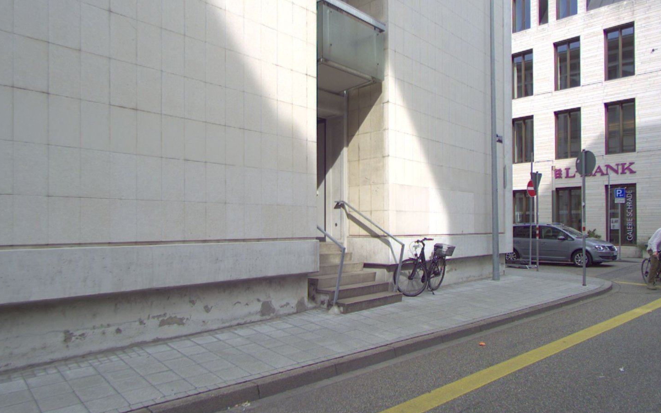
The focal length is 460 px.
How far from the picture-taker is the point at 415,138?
31.2 ft

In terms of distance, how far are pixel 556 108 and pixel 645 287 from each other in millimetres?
16824

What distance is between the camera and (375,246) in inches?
356

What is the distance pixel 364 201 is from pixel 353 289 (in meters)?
2.14

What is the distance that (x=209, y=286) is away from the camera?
600 cm

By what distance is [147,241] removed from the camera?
5.31 metres

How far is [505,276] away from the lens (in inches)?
474

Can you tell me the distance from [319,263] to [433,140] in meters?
4.23

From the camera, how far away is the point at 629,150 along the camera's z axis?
2314 cm

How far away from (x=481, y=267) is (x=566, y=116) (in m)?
18.9

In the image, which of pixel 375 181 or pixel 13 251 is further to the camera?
pixel 375 181

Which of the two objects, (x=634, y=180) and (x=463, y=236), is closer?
(x=463, y=236)

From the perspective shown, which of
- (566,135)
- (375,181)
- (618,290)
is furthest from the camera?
(566,135)

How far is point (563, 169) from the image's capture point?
82.6ft

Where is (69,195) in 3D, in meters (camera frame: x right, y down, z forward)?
(-2.74, -0.11, 4.71)

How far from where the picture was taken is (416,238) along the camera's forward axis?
9403 millimetres

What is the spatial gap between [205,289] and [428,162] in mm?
5736

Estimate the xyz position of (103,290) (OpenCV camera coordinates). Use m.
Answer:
(-2.47, 0.88, 4.87)

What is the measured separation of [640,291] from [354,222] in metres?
6.74

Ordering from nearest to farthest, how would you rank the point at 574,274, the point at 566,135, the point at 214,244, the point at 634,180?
the point at 214,244 → the point at 574,274 → the point at 634,180 → the point at 566,135

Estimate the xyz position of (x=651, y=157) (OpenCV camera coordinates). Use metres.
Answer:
(15.38, -2.22, 22.55)

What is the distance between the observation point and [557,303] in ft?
28.9

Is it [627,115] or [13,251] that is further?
[627,115]
